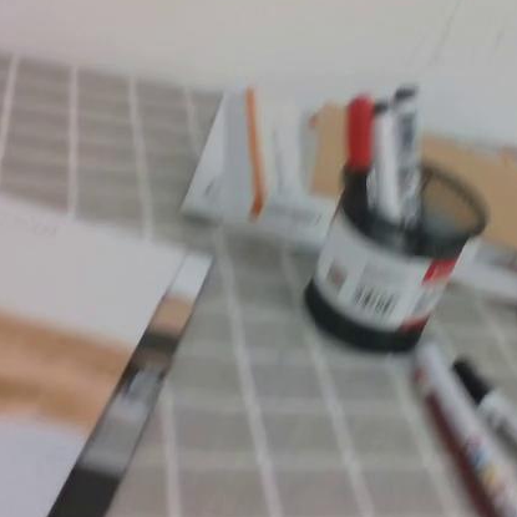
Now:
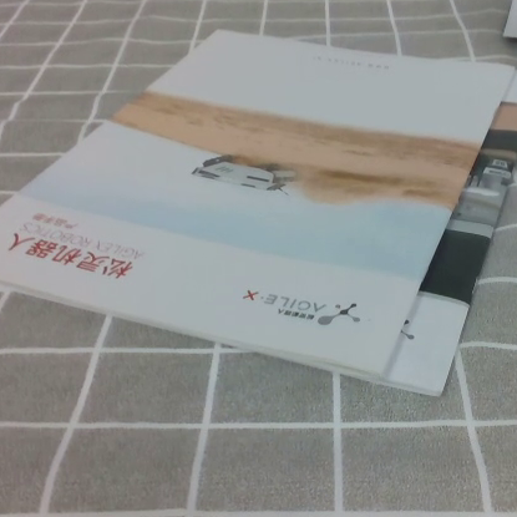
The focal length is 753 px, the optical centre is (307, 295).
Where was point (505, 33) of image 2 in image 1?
[184, 204]
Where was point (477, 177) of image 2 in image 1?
[125, 387]
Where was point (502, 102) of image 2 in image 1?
[166, 294]
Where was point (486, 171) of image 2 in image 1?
[136, 378]
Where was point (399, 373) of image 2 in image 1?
out of view
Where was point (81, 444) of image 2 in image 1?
out of view
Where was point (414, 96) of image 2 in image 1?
[77, 273]
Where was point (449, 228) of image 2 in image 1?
[79, 462]
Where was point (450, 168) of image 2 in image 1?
[96, 378]
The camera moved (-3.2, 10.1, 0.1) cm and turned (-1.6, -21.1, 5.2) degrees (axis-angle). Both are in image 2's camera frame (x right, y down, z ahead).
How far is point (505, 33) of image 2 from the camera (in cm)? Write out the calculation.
Same point in image 1: (184, 204)
Lens distortion: small
Without the rotation = (184, 204) rotated by (1.6, 21.1, -5.2) degrees = (455, 181)
Disparity in y = 181 - 33 = 148 px
Pixels from centre = 181 - 295 = -114 px
Depth = (focal length × move down - pixels from centre × move ahead) / disparity = (753 × 10.1 - (-114) × 0.1) / 148 = (7605.3 - (-11.4)) / 148 = 7616.7 / 148 = 51.5 cm
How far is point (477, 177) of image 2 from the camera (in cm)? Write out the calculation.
Same point in image 1: (125, 387)
Lens distortion: small
Without the rotation = (125, 387) rotated by (1.6, 21.1, -5.2) degrees = (414, 367)
Disparity in y = 367 - 177 = 190 px
Pixels from centre = 367 - 295 = 72 px
Depth = (focal length × move down - pixels from centre × move ahead) / disparity = (753 × 10.1 - 72 × 0.1) / 190 = (7605.3 - 7.2) / 190 = 7598.1 / 190 = 40.0 cm
